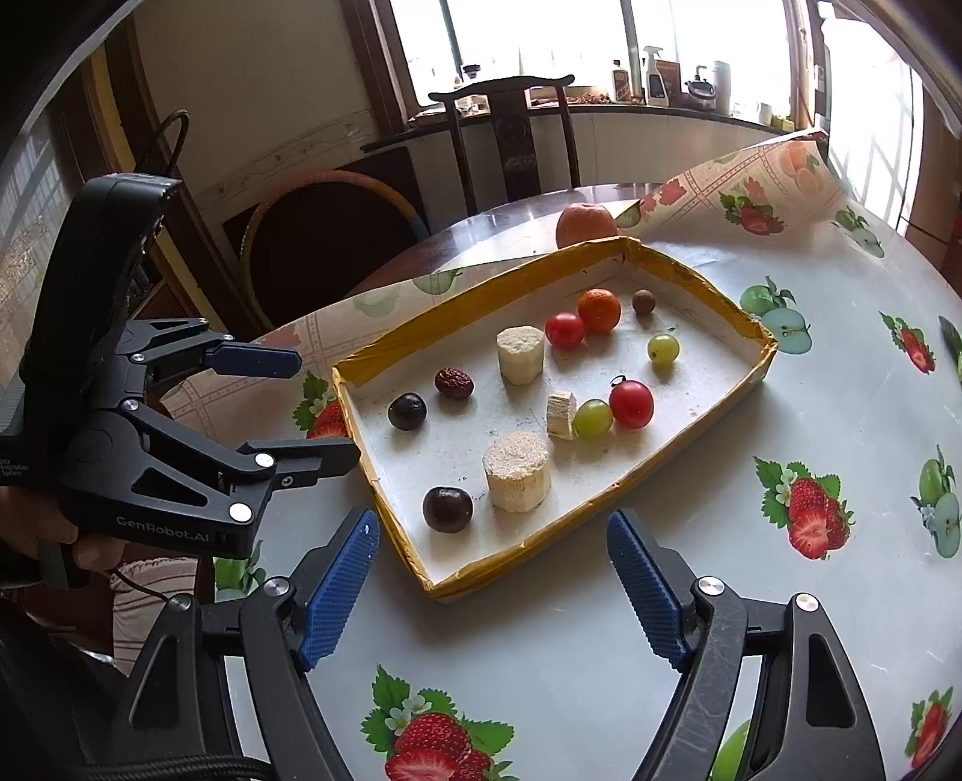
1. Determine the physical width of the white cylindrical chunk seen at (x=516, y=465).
Approximately 3.6 cm
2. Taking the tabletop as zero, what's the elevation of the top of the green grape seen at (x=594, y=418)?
Approximately 2.3 cm
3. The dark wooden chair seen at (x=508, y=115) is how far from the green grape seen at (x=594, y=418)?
Approximately 114.2 cm
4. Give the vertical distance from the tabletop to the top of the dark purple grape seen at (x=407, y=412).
Approximately 2.1 cm
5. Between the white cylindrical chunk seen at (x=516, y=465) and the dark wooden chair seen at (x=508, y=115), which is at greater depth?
The dark wooden chair
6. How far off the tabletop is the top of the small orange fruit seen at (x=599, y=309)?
Approximately 3.7 cm
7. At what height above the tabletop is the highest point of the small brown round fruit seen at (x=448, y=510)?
Approximately 2.4 cm
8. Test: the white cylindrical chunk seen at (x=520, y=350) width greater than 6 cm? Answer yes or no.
No
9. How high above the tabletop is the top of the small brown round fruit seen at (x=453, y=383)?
Approximately 1.8 cm
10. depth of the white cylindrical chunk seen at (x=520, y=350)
Approximately 25.3 cm
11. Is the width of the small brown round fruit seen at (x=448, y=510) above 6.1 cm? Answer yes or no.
No
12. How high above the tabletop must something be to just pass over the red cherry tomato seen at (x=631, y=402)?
Approximately 2.8 cm
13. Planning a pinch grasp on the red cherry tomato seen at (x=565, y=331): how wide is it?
Approximately 3.1 cm
